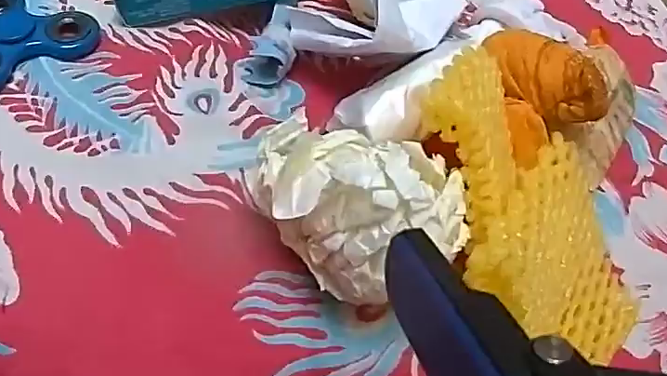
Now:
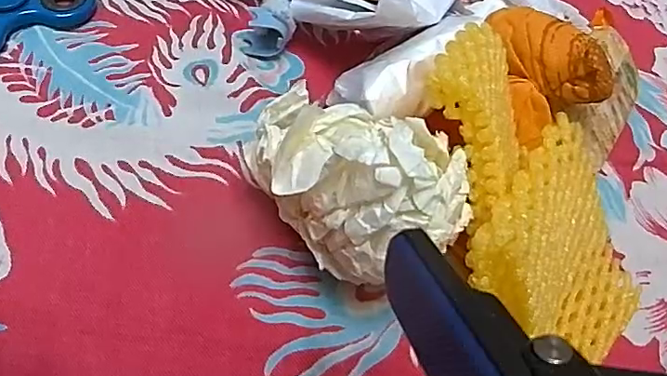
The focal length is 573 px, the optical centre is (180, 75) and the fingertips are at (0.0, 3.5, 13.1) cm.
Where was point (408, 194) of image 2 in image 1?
[404, 216]
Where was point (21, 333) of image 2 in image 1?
[29, 356]
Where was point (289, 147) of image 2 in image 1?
[289, 173]
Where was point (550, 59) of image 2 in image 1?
[545, 79]
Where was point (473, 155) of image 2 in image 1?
[469, 177]
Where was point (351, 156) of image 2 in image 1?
[349, 181]
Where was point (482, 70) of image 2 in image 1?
[477, 93]
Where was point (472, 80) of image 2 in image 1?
[467, 103]
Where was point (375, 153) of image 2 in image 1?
[372, 176]
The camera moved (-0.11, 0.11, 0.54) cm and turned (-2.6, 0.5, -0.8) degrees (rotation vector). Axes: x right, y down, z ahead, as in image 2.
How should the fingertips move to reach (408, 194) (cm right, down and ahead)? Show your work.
In image 1: (404, 216)
Lens distortion: too large to triangulate
Depth ≈ 14.4 cm
Right of the camera ≈ 6.2 cm
Down from the camera ≈ 3.2 cm
Offset = (right, down, depth) - fingertips = (6.2, 3.2, 14.4) - (0.0, 3.5, 13.1) = (6.2, -0.3, 1.3) cm
Would the fingertips close on that exact spot? no
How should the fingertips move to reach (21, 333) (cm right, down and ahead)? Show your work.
In image 1: (29, 356)
Lens distortion: too large to triangulate
Depth ≈ 15.8 cm
Right of the camera ≈ -4.9 cm
Down from the camera ≈ 7.9 cm
Offset = (right, down, depth) - fingertips = (-4.9, 7.9, 15.8) - (0.0, 3.5, 13.1) = (-4.9, 4.4, 2.7) cm
Would the fingertips close on that exact spot? no
